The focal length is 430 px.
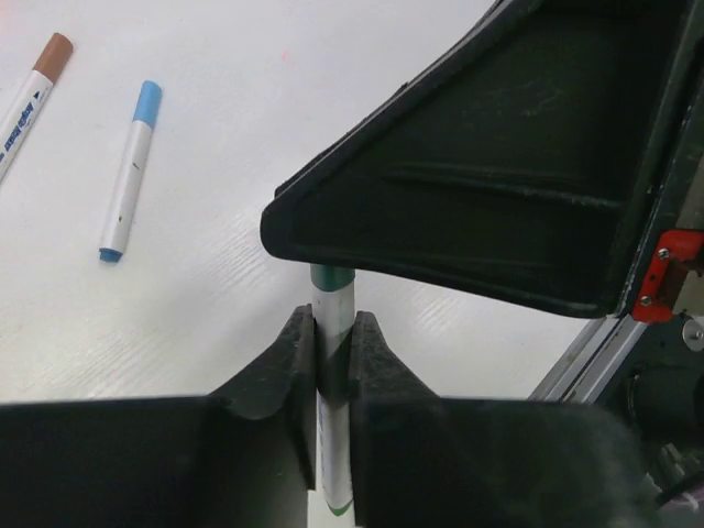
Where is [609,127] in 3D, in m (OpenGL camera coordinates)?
(0.049, 0.028, -0.082)

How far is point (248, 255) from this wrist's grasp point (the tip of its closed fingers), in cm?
16.0

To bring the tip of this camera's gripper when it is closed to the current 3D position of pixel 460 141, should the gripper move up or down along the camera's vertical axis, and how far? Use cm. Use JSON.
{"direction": "up", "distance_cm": 4.3}

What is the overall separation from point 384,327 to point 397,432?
0.933 ft

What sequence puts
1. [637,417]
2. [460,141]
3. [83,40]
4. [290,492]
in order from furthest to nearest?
[637,417]
[83,40]
[460,141]
[290,492]

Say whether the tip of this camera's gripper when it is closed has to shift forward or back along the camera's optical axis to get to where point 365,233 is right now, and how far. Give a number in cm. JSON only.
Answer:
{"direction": "back", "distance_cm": 4.7}

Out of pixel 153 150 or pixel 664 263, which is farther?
pixel 153 150

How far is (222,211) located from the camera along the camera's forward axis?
29.2 cm

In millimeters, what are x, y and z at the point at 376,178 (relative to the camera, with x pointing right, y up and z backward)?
(5, 21, -98)

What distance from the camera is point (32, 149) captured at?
0.859 feet

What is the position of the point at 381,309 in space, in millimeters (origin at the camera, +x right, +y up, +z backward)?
(19, -29, -316)

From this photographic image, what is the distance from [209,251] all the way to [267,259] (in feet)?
0.127

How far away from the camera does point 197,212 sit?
0.287 meters

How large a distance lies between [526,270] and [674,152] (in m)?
0.035

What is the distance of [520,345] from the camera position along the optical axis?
13.73 inches

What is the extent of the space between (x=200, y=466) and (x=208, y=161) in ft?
0.943

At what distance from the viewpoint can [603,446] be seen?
0.103 feet

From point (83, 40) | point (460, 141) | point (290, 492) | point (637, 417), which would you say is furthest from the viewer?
point (637, 417)

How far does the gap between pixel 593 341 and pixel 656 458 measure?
0.102 meters

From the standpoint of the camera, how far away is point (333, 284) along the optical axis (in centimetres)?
11.5

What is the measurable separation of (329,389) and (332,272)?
3.7cm

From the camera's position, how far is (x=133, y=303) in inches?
10.46

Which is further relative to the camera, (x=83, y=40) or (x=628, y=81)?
(x=83, y=40)

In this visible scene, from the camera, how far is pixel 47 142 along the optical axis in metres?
0.265

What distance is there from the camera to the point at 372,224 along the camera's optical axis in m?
0.102

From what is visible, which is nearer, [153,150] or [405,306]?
[153,150]

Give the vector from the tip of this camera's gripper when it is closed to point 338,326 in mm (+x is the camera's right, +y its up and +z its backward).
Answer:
(1, 1, 29)
